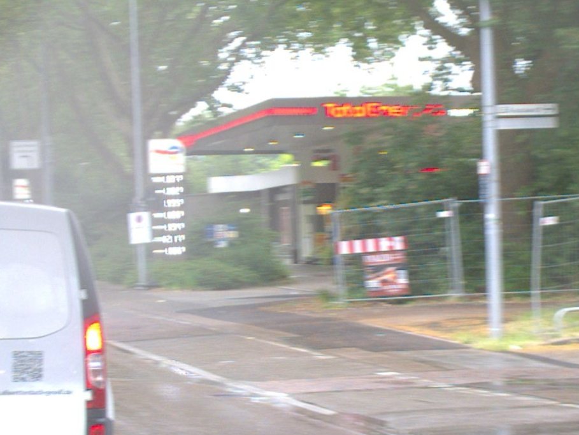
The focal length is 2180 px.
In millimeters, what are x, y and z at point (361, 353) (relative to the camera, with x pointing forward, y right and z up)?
(30449, 1006, -1880)

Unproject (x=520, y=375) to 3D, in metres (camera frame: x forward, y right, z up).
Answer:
(26.25, 2.77, -1.88)

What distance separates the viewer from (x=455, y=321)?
36.5 m

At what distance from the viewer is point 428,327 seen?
117 ft

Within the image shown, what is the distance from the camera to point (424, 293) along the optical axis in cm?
4256

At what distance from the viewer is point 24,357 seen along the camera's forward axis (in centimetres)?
1034

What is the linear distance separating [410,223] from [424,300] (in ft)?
5.66

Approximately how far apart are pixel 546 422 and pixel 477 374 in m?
7.11

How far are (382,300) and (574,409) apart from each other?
2352 cm

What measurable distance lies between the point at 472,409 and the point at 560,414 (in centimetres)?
171

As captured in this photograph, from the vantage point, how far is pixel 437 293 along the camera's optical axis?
43.2 m

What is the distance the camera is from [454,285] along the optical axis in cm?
4320

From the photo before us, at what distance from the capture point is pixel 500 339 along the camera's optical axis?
3142cm

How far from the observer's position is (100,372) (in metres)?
10.5

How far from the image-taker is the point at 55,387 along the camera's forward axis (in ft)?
34.1

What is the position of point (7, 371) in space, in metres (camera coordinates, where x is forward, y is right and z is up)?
(10.34, -1.34, -0.73)
